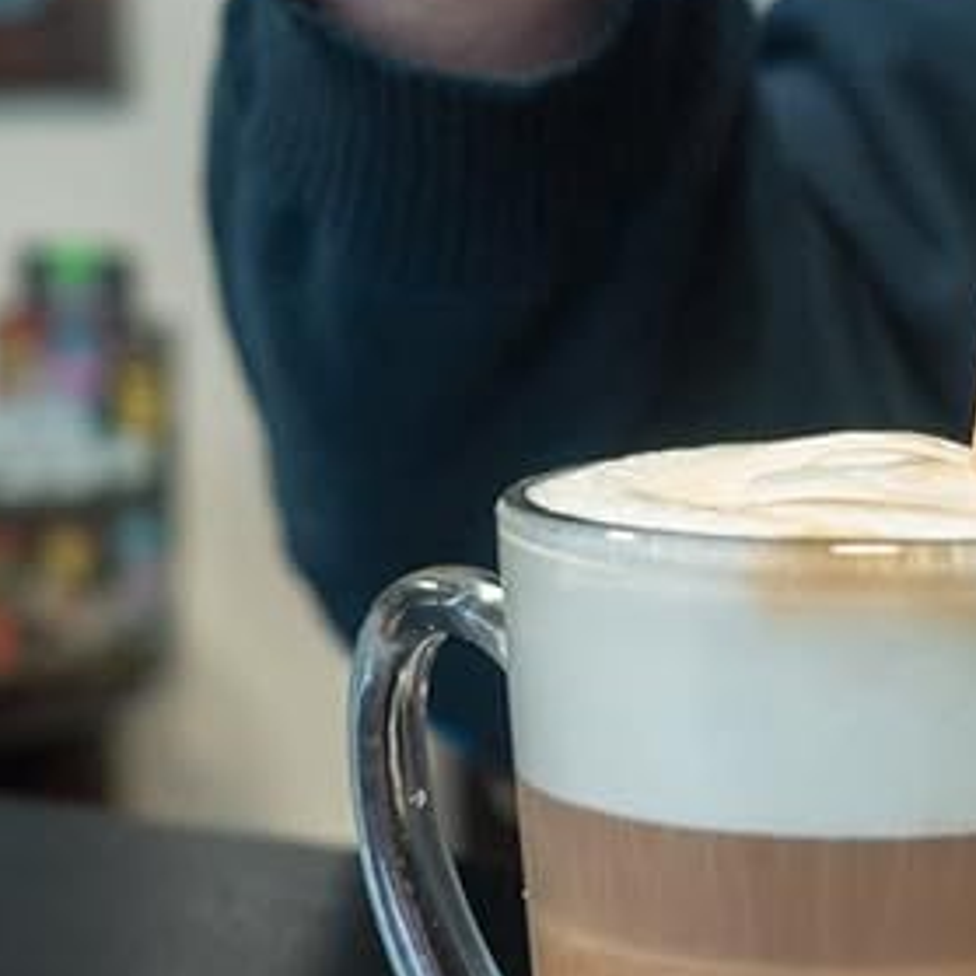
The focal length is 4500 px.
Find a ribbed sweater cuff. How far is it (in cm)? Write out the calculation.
Position in the image: (460, 127)
Endpoints: (229, 78), (732, 106)
Size in pixels = √((732 - 229)² + (106 - 78)²) = 504 px
Actual size ≈ 7.9 cm
Depth = focal length × actual size / size in pixels = 4500 × 7.9 / 504 = 70.5 cm
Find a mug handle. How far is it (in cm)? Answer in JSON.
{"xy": [428, 872], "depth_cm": 52.6}
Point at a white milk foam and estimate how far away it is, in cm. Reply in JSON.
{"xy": [858, 638], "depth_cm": 45.9}
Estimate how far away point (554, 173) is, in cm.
71.3
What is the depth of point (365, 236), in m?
0.71
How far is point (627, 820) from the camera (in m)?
0.48
